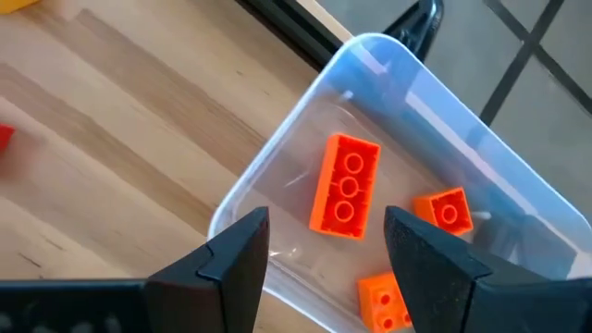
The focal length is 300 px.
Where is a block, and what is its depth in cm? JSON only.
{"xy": [350, 158], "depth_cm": 20.1}
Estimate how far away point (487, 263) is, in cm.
6.5
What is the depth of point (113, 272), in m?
0.181
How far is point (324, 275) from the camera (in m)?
0.219
